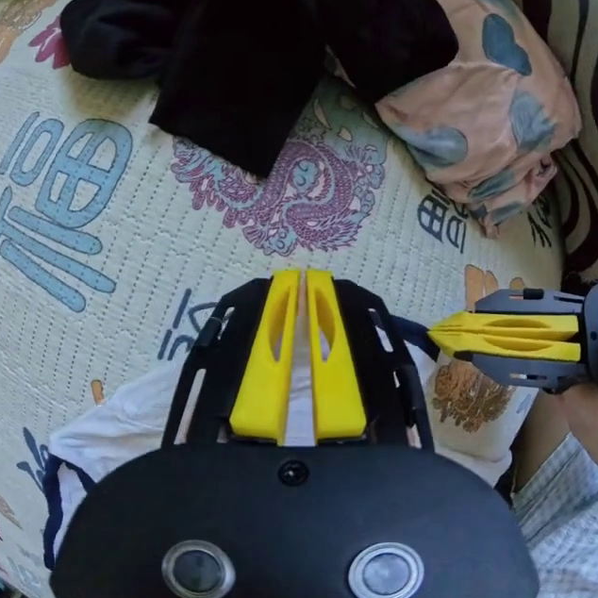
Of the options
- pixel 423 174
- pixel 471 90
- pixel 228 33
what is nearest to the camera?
pixel 228 33

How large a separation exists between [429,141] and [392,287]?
15.6 centimetres

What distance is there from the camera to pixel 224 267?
8.12 inches

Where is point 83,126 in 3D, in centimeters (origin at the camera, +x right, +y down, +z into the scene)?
(-19.7, -14.6, 15.5)

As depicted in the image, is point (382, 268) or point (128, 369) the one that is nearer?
point (128, 369)

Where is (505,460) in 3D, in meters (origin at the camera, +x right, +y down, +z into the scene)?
(0.372, 0.312, 0.348)

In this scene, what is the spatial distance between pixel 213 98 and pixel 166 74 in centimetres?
4.7

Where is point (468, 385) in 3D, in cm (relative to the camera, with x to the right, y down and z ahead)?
(21.7, 11.8, 29.5)

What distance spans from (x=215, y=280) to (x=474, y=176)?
0.280 metres

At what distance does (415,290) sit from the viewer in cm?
25.8

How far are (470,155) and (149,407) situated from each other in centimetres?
38.9

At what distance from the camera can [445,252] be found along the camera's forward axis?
26.6 centimetres

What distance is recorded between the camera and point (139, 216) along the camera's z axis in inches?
7.18

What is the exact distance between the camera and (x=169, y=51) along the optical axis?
138 mm

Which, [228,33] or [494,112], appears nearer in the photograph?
[228,33]

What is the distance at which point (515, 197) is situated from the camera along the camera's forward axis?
0.236 m

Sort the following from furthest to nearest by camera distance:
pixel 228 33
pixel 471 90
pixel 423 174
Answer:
1. pixel 423 174
2. pixel 471 90
3. pixel 228 33

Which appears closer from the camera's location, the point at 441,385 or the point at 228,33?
the point at 228,33

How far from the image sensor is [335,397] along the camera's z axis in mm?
71

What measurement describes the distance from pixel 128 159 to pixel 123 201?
0.119 ft

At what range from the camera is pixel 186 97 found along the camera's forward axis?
0.528ft

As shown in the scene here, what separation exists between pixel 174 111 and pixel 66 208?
125 mm

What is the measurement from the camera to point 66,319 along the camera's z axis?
17.5 cm
